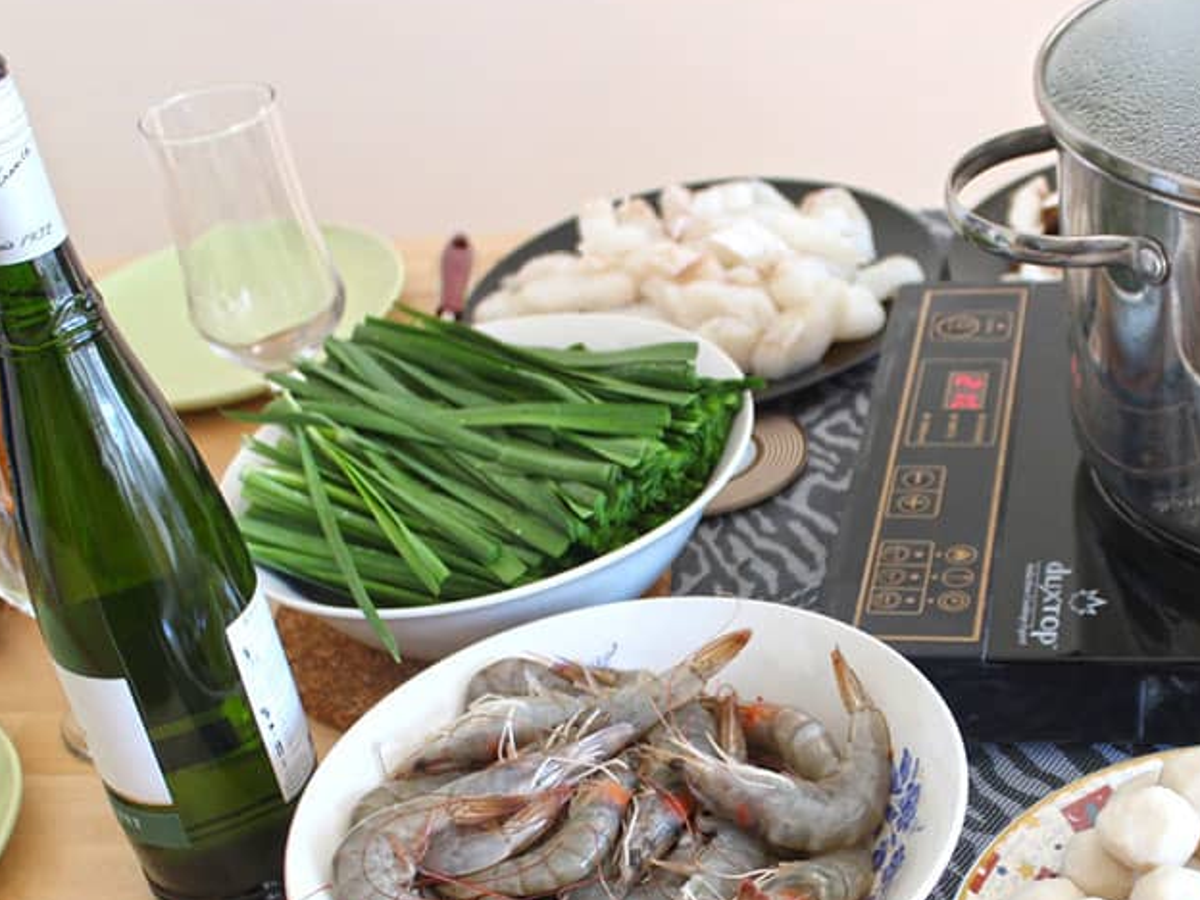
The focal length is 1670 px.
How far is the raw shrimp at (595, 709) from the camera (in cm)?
90.8
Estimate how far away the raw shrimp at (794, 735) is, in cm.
89.1
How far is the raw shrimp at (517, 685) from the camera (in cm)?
94.9
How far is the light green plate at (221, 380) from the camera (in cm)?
155.7
